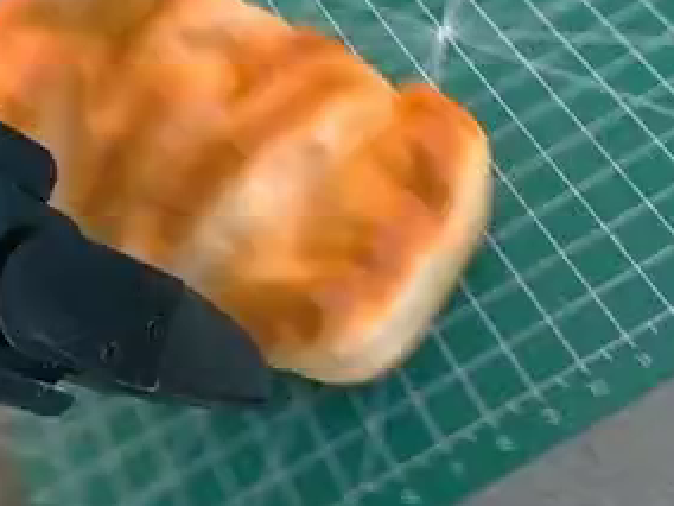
Along the viewing direction, how far away is the spot at (520, 195)? No need to be exact. Answer in a sentence.

From the lens, the spot at (520, 195) is about 19cm away.

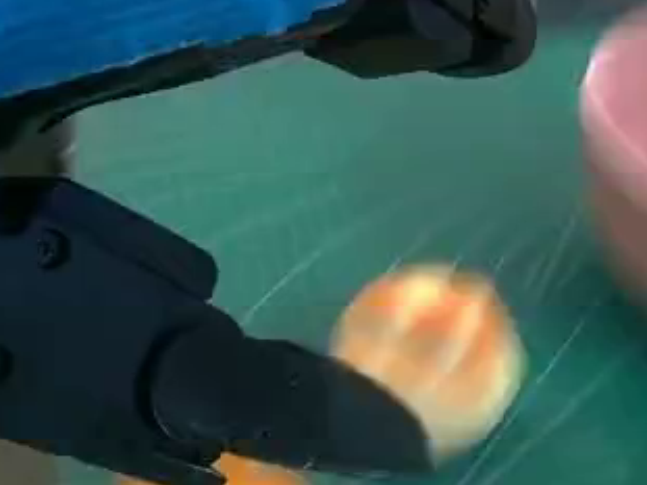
Along the viewing direction, how far away is the round bread roll at (433, 350)? No need to be exact. Answer in a sentence.

From the lens, the round bread roll at (433, 350) is about 31cm away.

